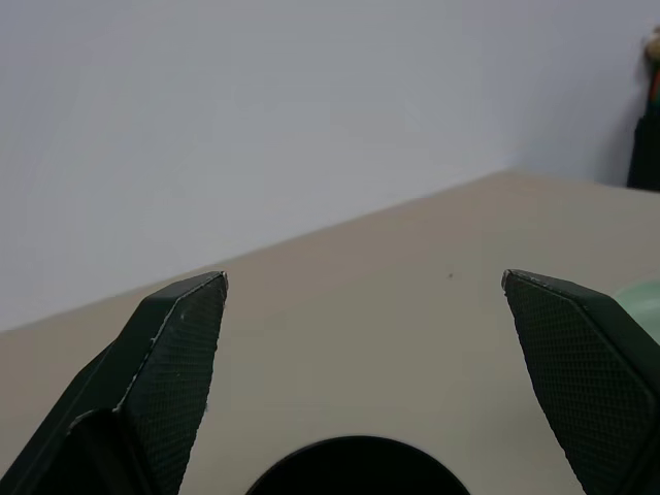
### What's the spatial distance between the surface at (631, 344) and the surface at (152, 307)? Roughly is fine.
Roughly 3 inches.

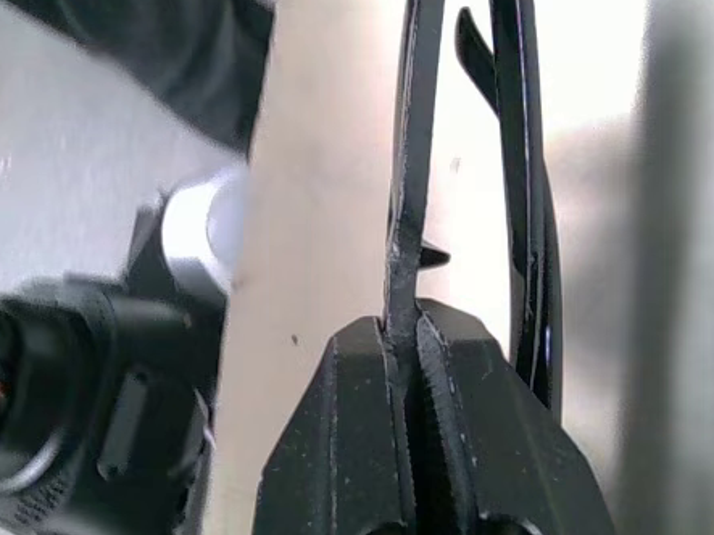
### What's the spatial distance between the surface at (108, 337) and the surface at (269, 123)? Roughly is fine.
Roughly 6 inches.

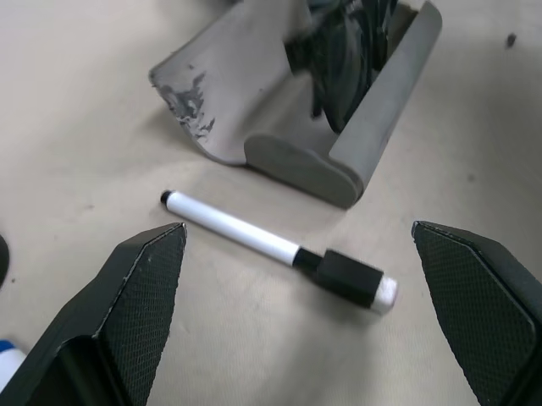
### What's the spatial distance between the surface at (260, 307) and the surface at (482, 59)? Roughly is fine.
Roughly 9 inches.

